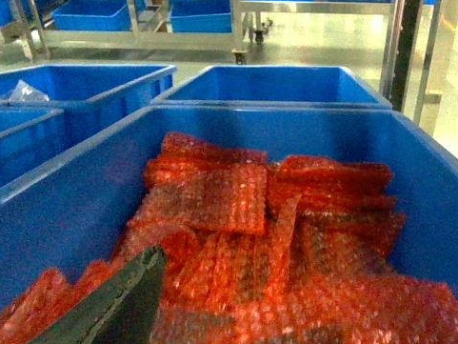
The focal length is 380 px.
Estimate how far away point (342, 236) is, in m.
0.415
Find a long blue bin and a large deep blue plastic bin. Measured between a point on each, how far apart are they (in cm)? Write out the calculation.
Long blue bin: pixel (222, 85), depth ≈ 94.8 cm
Large deep blue plastic bin: pixel (61, 195), depth ≈ 30.5 cm
Offset in the image plane ≈ 24.1 cm
Depth offset = 94.8 − 30.5 = 64.3 cm
Straight-line distance = √(offset in the image plane² + depth offset²) = √(24.1² + 64.3²) = 68.7 cm
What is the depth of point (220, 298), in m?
0.284
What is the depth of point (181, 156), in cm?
48.7
